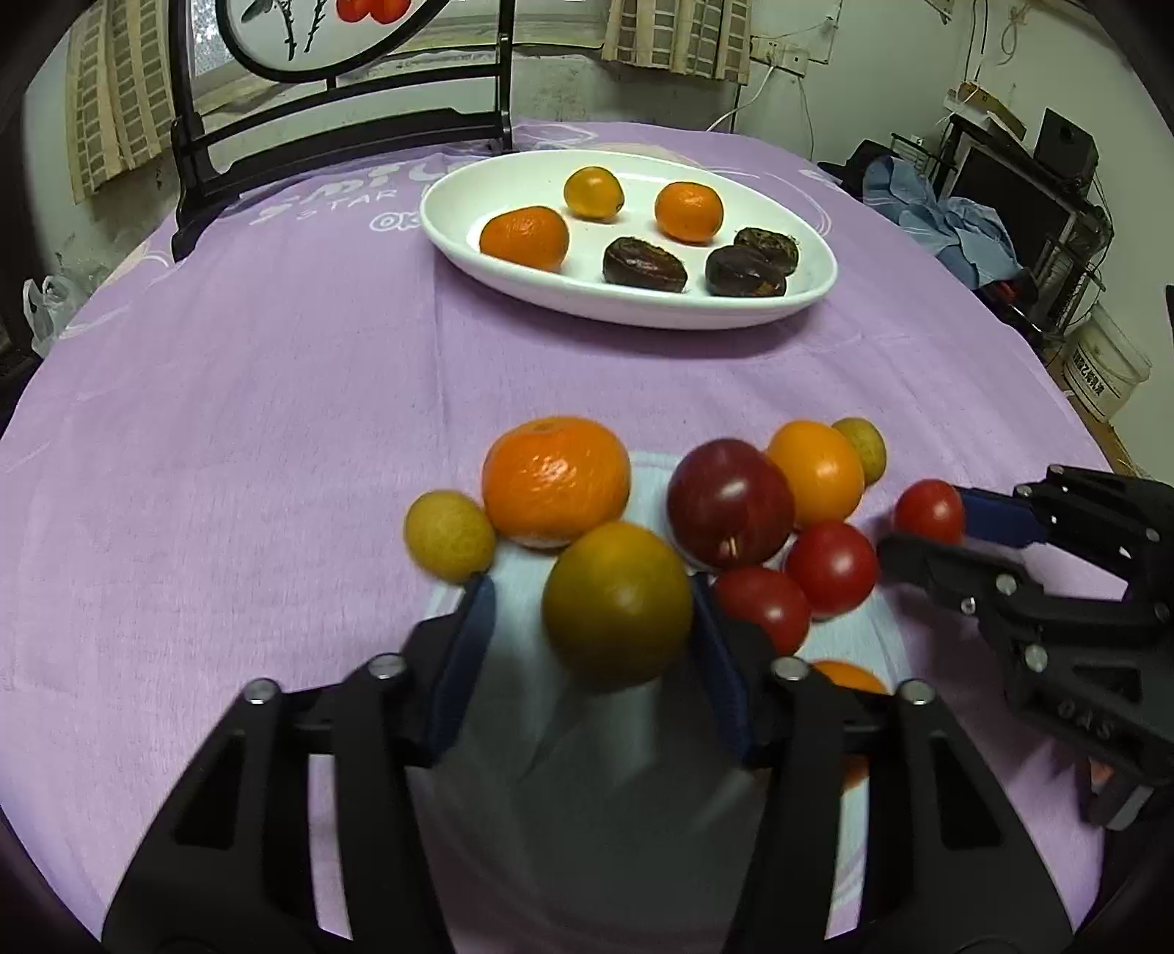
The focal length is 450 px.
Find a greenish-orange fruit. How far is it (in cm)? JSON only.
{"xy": [618, 605], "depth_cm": 9.3}
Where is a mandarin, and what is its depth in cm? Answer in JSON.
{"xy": [555, 481], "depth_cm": 11.5}
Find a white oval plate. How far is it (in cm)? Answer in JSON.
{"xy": [469, 197], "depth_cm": 25.3}
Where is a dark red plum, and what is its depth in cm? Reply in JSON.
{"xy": [729, 503], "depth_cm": 11.5}
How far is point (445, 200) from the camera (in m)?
0.23
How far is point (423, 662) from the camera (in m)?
0.08
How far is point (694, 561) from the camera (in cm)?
12.8
